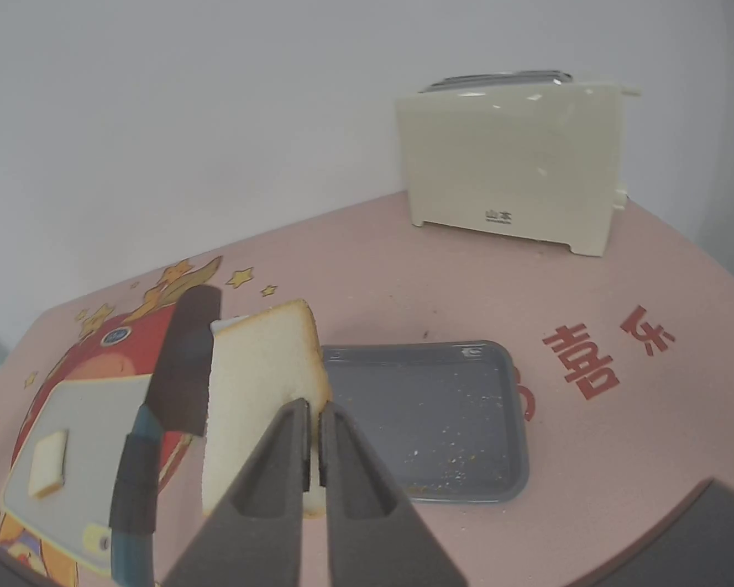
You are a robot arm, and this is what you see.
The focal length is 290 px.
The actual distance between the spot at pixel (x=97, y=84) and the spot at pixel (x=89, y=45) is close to 0.049 metres.
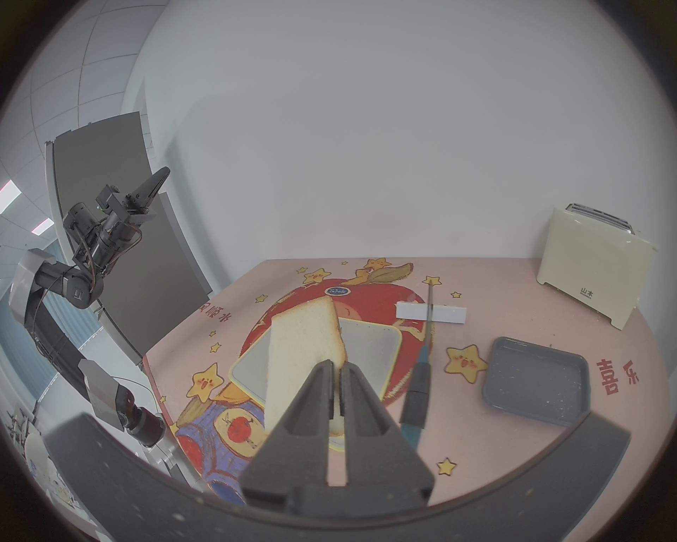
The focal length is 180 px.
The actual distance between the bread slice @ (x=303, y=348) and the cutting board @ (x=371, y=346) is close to 0.191 metres.
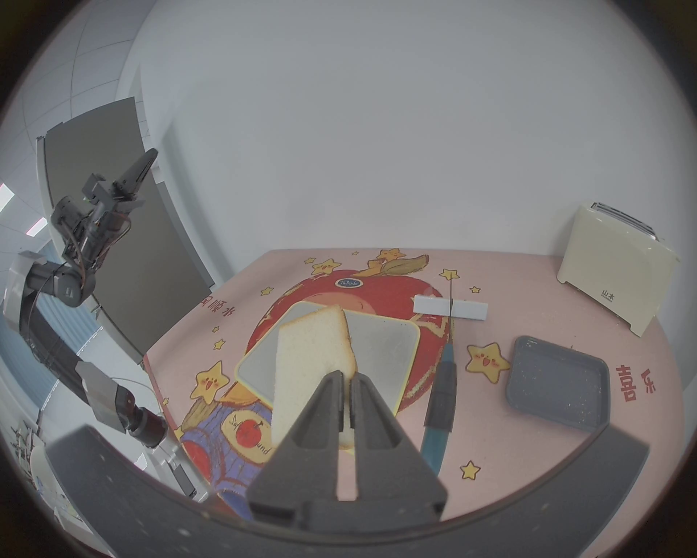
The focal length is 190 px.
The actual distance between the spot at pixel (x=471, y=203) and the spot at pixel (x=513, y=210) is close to 0.099 metres.
